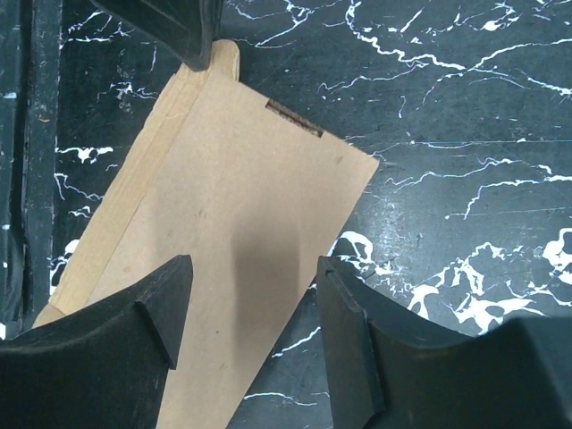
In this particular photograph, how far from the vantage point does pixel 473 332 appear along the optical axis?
220 mm

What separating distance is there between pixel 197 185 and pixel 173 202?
1.4cm

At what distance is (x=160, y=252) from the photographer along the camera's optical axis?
0.186m

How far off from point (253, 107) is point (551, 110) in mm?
169

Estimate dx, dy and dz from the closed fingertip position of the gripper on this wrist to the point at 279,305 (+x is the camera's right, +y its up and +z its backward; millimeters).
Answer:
(10, -25, -38)

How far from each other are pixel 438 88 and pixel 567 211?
0.098 meters

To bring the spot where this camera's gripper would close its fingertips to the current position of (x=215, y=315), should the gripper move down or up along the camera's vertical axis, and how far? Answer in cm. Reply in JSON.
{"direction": "down", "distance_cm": 3.0}

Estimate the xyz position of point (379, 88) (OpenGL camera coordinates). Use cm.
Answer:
(5.6, 7.5, -23.5)

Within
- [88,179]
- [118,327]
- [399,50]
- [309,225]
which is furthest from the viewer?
[88,179]

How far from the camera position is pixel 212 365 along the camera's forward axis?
190 millimetres

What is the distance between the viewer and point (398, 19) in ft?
0.773

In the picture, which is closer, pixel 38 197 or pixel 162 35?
pixel 162 35

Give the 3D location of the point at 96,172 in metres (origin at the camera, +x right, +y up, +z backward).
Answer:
(-0.130, 0.029, -0.259)

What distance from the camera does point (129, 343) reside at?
0.082m

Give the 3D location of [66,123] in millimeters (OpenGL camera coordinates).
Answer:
(-154, 64, -265)

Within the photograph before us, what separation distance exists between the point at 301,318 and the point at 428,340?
17.2 cm

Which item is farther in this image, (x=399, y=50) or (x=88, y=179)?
(x=88, y=179)

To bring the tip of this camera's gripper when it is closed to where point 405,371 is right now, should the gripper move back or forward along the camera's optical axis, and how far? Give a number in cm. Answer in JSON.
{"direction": "back", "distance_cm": 9.4}

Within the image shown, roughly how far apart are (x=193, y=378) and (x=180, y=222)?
7.8 centimetres

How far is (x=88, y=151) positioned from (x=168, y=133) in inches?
2.61

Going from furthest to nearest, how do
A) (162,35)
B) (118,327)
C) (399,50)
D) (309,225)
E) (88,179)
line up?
(88,179) > (399,50) > (162,35) > (309,225) > (118,327)

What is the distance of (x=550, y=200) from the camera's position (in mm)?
218

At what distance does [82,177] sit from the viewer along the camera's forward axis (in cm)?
26.0

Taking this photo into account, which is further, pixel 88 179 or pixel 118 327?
pixel 88 179

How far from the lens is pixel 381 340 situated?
0.224 ft

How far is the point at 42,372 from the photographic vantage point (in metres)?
0.050

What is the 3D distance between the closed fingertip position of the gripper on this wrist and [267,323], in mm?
52
